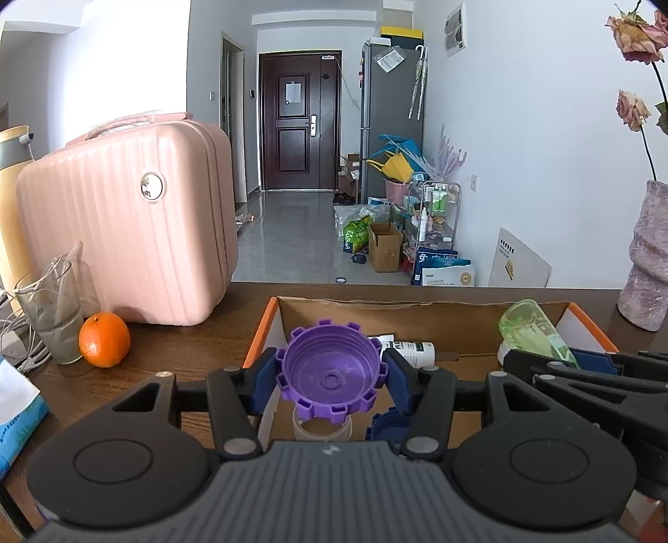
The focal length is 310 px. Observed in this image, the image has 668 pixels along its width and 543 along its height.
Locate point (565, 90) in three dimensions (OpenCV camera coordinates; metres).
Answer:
(0.806, -0.648, 0.697)

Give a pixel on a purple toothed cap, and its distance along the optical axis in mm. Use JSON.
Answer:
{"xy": [332, 372], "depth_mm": 147}

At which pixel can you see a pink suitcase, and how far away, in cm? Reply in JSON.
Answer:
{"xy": [125, 226], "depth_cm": 27.2}

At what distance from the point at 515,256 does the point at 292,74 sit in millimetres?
4011

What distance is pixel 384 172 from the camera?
2.48m

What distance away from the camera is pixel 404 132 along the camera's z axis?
2.57 metres

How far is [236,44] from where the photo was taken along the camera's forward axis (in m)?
2.76

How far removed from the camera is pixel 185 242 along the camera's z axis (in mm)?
287

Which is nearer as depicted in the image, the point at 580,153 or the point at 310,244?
the point at 580,153

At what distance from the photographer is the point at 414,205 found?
2.01m

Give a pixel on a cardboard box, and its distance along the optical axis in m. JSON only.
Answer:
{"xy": [418, 320], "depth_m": 0.295}

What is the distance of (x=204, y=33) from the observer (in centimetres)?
198.7

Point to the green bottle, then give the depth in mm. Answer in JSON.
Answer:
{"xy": [530, 330], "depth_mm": 156}

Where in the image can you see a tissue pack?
(17, 422)

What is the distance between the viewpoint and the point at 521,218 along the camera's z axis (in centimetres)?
112.6

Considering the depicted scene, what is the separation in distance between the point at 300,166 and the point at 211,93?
2.02m

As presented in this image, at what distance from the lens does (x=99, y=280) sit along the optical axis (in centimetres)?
30.1

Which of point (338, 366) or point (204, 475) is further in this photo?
point (338, 366)

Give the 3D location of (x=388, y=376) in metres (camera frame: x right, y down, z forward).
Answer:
(0.024, 0.042, 0.130)

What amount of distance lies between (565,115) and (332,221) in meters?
2.69

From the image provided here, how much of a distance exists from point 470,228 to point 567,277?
882mm

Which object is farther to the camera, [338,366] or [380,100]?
[380,100]

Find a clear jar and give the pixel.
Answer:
(322, 430)
